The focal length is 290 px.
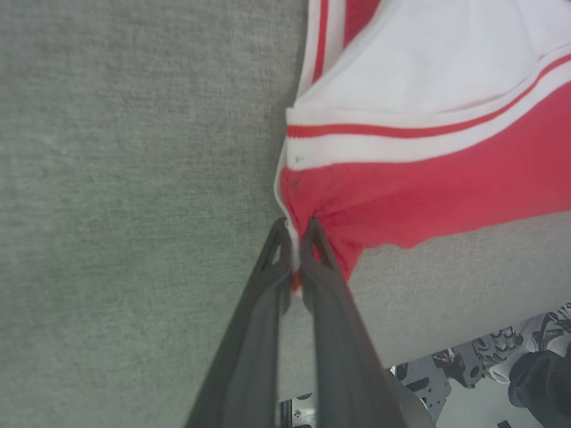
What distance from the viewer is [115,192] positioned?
0.299 feet

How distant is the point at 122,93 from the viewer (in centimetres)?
8.4

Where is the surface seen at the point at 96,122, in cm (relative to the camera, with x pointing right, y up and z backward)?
(-5.3, 2.6, -8.4)

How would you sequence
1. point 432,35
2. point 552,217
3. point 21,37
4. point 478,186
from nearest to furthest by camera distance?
point 21,37 < point 432,35 < point 478,186 < point 552,217

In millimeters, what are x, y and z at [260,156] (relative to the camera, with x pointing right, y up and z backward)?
(-8, 20, -101)

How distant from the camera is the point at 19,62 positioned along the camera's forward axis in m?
0.075

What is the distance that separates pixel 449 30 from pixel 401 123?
0.120ft

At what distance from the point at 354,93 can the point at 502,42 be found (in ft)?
0.216

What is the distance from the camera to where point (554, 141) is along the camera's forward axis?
0.437 ft

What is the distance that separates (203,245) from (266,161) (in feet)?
0.123

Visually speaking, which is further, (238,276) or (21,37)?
(238,276)

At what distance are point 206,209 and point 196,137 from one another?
0.024 m

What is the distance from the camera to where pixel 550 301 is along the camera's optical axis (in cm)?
21.5

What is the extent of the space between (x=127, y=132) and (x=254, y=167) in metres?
0.039

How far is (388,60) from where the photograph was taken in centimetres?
9.6

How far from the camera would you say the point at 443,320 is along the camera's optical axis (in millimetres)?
170

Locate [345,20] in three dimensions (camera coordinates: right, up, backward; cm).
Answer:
(2.0, 6.4, -9.2)

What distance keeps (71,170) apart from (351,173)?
0.088 metres

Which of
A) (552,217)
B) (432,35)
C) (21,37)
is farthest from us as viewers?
(552,217)

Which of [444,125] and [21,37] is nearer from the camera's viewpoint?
[21,37]

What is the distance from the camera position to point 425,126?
0.108 meters

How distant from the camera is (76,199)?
0.088m

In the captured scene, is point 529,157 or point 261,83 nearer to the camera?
point 261,83
